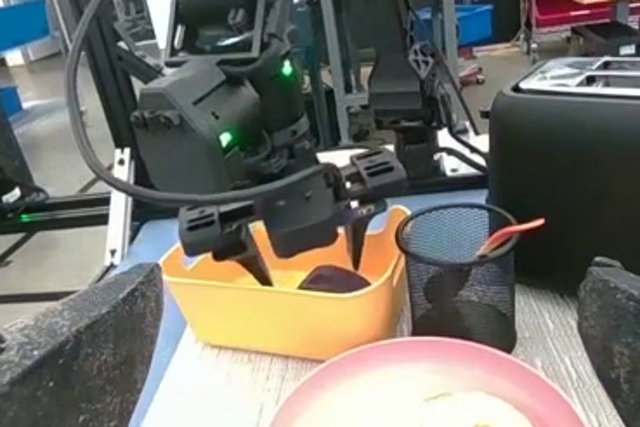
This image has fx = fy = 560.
Which direction, right or left, takes the gripper closer to the orange-tipped handle at (507, 233)?
A: left
B: right
B: right
Can you tell me if the plate at (352, 398) is right or left of the orange-tipped handle at (507, 233) in this shot?
A: left
B: right
A: left
Measured from the plate at (352, 398), is the orange-tipped handle at (507, 233) up or down in the camera frame?
A: down
B: up
B: up
gripper goes 380 mm forward, fingertips past the plate at (352, 398)?
A: No
B: Yes
B: Yes
